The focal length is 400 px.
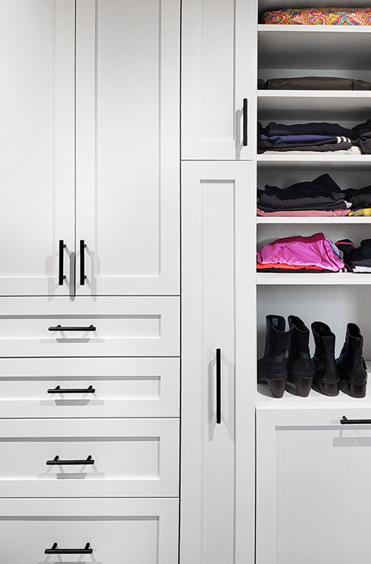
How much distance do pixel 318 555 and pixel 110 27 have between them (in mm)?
2069

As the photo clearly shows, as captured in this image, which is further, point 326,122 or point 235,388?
point 326,122

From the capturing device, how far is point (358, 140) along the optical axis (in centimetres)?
161

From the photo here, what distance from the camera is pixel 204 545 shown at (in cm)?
146

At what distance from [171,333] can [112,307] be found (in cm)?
24

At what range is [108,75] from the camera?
4.70ft

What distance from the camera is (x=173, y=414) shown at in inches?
57.7

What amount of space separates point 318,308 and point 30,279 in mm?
1278

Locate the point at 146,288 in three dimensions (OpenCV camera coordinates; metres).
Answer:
(-0.14, 0.02, 1.46)

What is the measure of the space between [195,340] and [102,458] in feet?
1.82

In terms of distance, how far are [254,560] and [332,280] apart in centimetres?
107

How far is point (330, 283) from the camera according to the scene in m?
1.51

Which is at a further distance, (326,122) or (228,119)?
(326,122)

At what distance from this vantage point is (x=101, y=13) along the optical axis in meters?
1.42

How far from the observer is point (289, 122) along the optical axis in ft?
6.05

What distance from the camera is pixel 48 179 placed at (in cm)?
144

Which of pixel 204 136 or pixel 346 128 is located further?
pixel 346 128

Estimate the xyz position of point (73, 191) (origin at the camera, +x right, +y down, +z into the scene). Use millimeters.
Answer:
(-407, -329, 1441)

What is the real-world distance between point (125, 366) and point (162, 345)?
16 cm

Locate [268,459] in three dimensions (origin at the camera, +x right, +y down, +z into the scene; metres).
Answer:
(0.31, 0.65, 1.46)

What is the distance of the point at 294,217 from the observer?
157 centimetres
